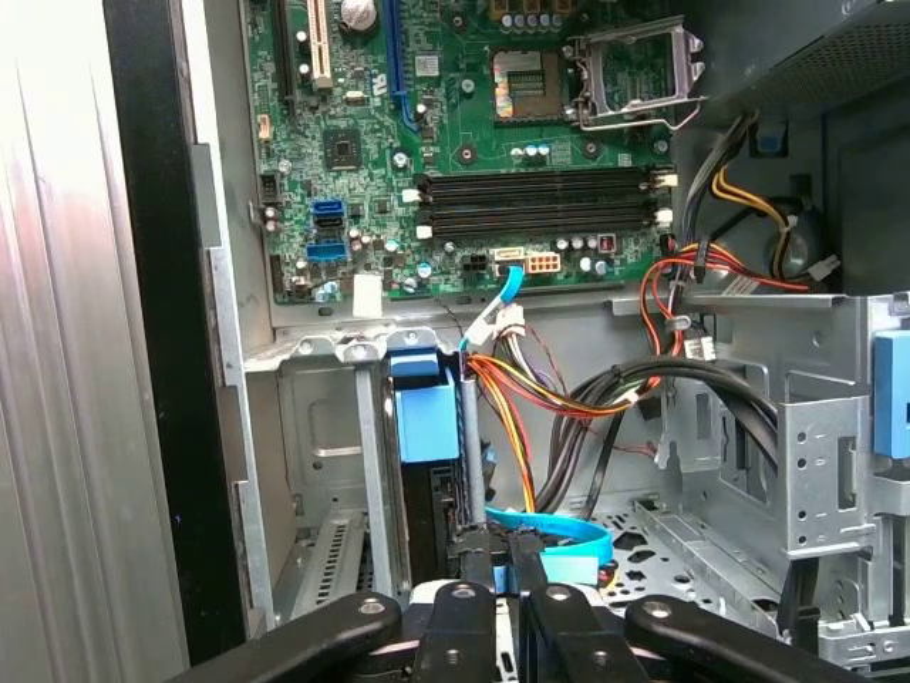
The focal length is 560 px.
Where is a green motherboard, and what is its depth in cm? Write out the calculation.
Position in the image: (428, 164)
Opposite edges: (259, 152), (667, 140)
Apparent span = √((667 − 259)² + (152 − 140)²) = 408 px
Actual span ≈ 24.1 cm
Depth = focal length × actual span ÷ apparent span = 560 × 24.1 ÷ 408 = 33.1 cm
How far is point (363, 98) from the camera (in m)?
0.32
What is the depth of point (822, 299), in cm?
22.1
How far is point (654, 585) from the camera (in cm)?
27.9
